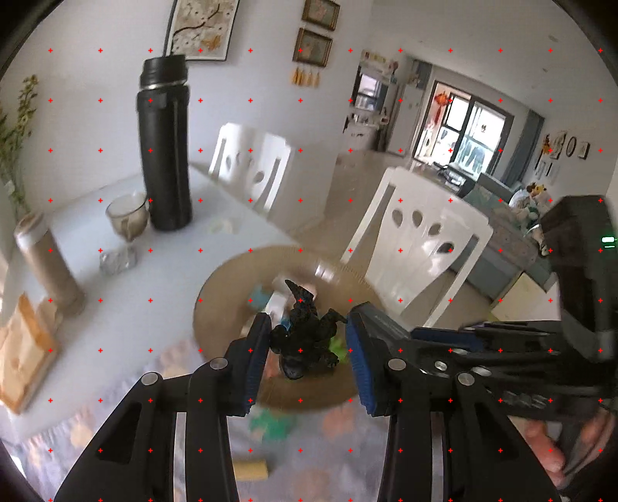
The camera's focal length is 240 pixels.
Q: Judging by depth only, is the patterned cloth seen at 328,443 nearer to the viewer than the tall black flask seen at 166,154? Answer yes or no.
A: Yes
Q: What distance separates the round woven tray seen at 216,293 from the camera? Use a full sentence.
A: Looking through the camera, the round woven tray seen at 216,293 is about 32.0 centimeters away.
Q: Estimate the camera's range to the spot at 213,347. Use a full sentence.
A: The distance from the camera to the spot at 213,347 is 26.6 centimeters.
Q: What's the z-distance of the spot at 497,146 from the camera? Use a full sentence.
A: The distance from the camera to the spot at 497,146 comes out to 336.8 centimeters.
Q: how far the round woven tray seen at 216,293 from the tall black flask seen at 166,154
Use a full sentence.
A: The straight-line distance between the round woven tray seen at 216,293 and the tall black flask seen at 166,154 is 28.3 centimeters.
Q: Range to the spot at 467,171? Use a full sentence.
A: The spot at 467,171 sits 400.9 centimeters from the camera.
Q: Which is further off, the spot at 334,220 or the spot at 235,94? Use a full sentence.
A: As for the spot at 334,220 and the spot at 235,94, the farther away is the spot at 334,220.
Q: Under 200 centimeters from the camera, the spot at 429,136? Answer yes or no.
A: No
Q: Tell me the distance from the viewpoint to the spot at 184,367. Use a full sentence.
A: From the look of it, the spot at 184,367 is 27.5 centimeters from the camera.
